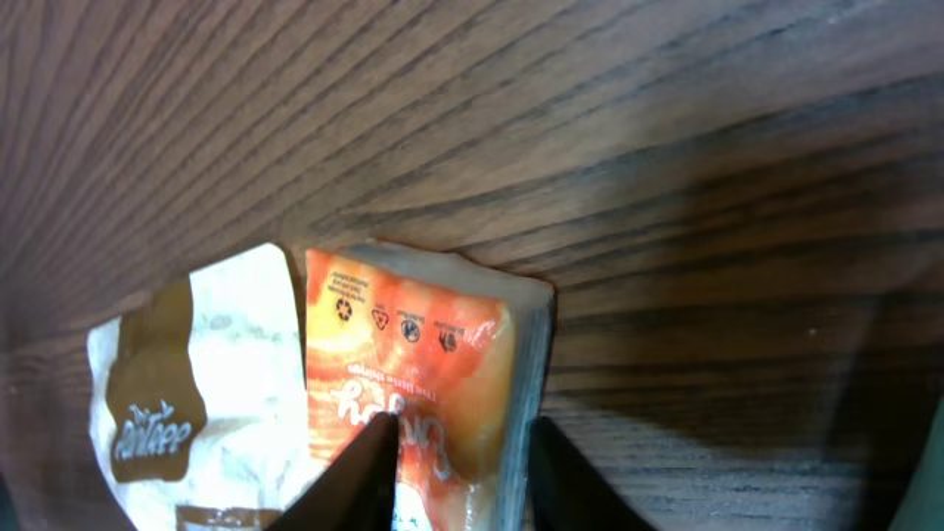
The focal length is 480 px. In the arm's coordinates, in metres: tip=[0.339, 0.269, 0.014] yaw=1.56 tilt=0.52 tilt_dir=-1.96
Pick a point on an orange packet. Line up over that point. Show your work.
Orange packet: at (421, 347)
Going straight down, the gripper lands at: (466, 438)
Error right in the image ≈ -0.009 m
Error up in the image ≈ 0.018 m
Image right, in the arm's axes = (cos(yaw), sin(yaw)) = (cos(1.56), sin(1.56)) = (0.011, 1.000)
Image up, in the arm's axes = (-sin(yaw), cos(yaw)) = (-1.000, 0.011)
Move = error right · image right + error up · image up = -0.009 · (0.011, 1.000) + 0.018 · (-1.000, 0.011) = (-0.018, -0.009) m
Goal = tip + move = (0.339, 0.269) + (-0.018, -0.009) = (0.321, 0.260) m
Distance to move = √((-0.018)² + (-0.009)²) = 0.02012 m
Lined up to begin with (within 0.02 m)? 0.02012 ≥ 0.02, so no
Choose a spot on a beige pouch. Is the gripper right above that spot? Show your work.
Beige pouch: at (193, 398)
Going straight down, the gripper lands at: (466, 438)
Error right in the image ≈ -0.103 m
Error up in the image ≈ -0.023 m (measured parallel to the ground, though from here the point appears above the landing spot)
Image right, in the arm's axes = (cos(yaw), sin(yaw)) = (cos(1.56), sin(1.56)) = (0.011, 1.000)
Image up, in the arm's axes = (-sin(yaw), cos(yaw)) = (-1.000, 0.011)
Move = error right · image right + error up · image up = -0.103 · (0.011, 1.000) + (-0.023) · (-1.000, 0.011) = (0.022, -0.103) m
Goal = tip + move = (0.339, 0.269) + (0.022, -0.103) = (0.361, 0.166) m
Distance to move = √(0.022² + (-0.103)²) = 0.105 m
Lined up (within 0.02 m)? 0.105 ≥ 0.02, so no
